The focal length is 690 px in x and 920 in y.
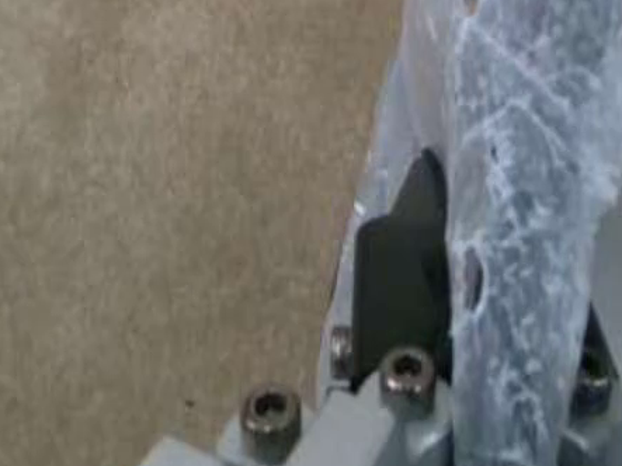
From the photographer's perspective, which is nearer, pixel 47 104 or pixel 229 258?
pixel 229 258

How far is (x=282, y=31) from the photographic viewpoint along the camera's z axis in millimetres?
510

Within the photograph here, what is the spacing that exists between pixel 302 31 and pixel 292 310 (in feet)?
0.536

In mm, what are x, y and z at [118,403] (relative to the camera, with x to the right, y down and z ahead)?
(-114, 77, 427)

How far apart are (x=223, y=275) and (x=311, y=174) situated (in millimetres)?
78

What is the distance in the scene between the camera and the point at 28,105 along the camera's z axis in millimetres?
493

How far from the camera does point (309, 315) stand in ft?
1.453

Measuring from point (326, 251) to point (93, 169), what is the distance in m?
0.162

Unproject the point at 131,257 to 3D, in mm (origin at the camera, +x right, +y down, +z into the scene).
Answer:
(-114, 12, 455)

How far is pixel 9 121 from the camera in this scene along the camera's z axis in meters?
0.489

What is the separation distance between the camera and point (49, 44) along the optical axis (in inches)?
20.05

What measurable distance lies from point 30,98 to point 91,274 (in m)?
0.113

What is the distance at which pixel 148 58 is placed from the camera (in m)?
0.503

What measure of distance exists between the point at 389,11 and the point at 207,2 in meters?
0.137

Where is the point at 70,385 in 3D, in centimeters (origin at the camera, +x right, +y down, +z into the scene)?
(-14.3, 6.9, 43.0)

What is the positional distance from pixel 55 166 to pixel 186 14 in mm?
124

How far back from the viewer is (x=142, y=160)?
18.80 inches

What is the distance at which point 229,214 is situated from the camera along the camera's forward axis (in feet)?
1.519

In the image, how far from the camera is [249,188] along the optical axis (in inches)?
18.45
